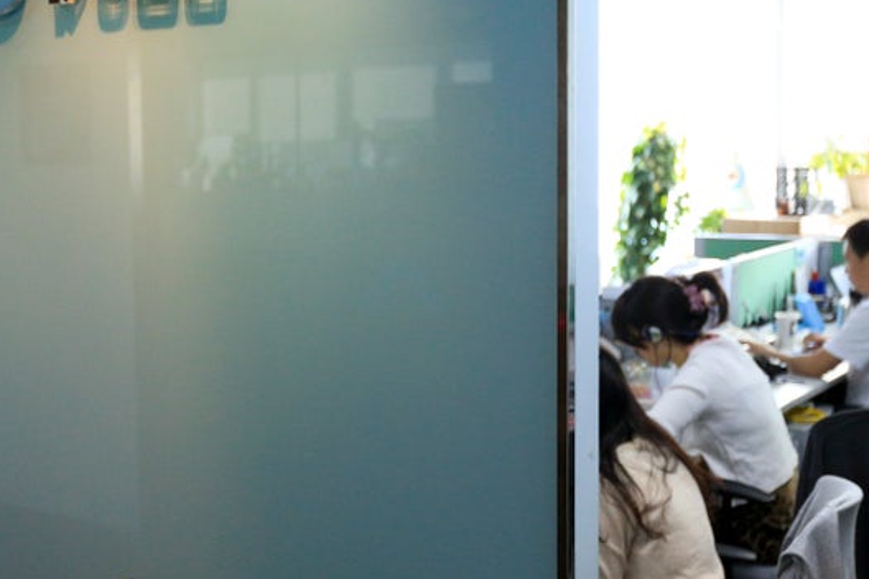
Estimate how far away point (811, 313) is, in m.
5.254
